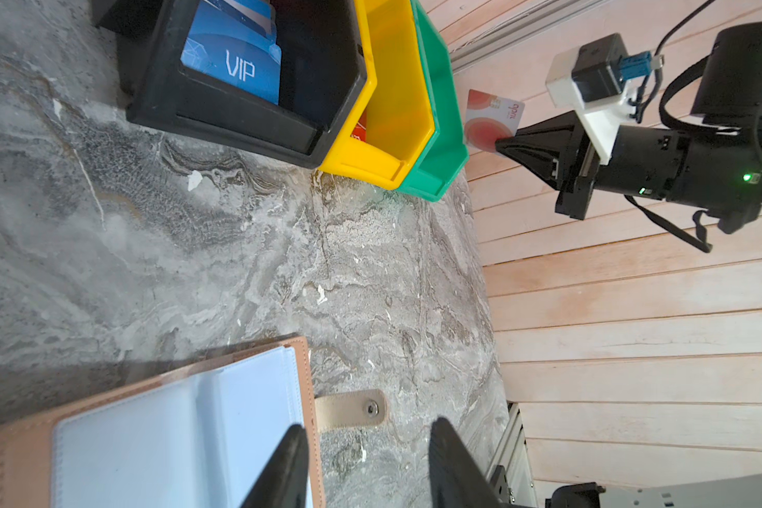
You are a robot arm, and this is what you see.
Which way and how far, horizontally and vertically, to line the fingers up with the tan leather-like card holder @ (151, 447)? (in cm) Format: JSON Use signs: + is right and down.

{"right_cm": -8.3, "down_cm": 4.0}

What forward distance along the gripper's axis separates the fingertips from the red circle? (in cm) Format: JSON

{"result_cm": 32.3}

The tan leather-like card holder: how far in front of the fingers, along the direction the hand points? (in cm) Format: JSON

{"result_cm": 2.7}

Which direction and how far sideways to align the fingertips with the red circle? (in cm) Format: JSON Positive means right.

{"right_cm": 13.1}

